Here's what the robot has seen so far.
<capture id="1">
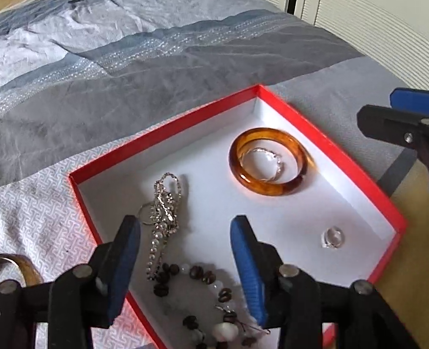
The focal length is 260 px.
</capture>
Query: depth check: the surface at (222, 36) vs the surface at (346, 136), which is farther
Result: the surface at (222, 36)
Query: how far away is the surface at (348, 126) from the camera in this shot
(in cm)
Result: 28.6 centimeters
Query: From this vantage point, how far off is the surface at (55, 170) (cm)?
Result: 21.9 centimeters
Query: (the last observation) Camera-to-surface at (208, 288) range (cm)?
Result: 17.5 centimeters
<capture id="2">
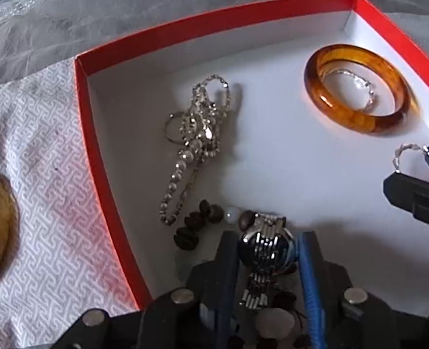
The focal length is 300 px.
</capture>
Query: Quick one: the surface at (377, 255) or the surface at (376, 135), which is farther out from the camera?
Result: the surface at (376, 135)
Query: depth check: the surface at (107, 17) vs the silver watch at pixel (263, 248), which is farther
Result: the surface at (107, 17)
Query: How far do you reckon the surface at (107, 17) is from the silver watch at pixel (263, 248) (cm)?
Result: 22.9 centimeters
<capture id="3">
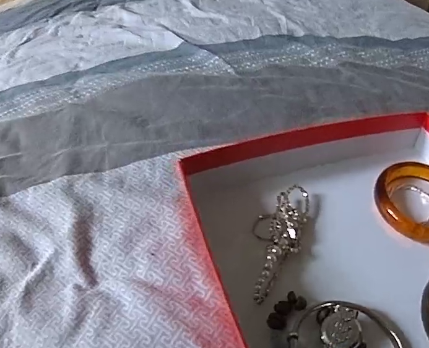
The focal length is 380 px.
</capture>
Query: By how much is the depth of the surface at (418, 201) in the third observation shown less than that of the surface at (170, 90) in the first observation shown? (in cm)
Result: 4.6 centimeters
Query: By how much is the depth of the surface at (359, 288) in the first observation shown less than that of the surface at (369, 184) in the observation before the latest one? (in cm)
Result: 7.6 centimeters
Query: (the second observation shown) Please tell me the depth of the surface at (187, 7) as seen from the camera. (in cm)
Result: 22.5 centimeters
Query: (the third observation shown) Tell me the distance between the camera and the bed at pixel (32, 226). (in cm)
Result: 26.8 centimeters
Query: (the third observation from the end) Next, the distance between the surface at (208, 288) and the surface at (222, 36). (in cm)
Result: 41.3 centimeters
